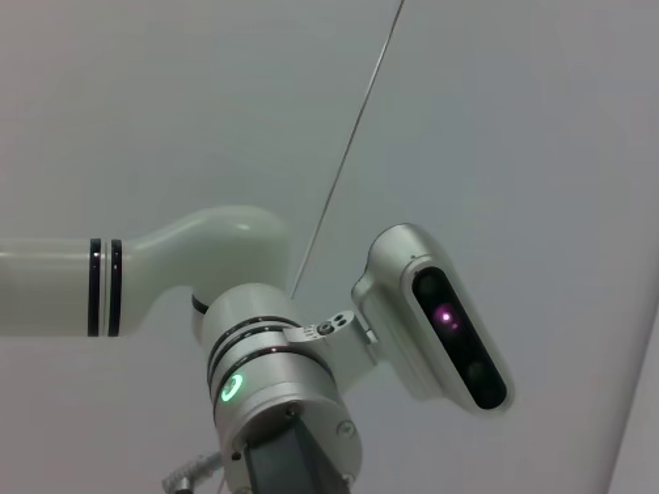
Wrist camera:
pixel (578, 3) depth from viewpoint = 36 in
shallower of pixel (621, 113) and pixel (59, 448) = Pixel (59, 448)
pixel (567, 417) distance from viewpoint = 35 in
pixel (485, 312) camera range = 34 in
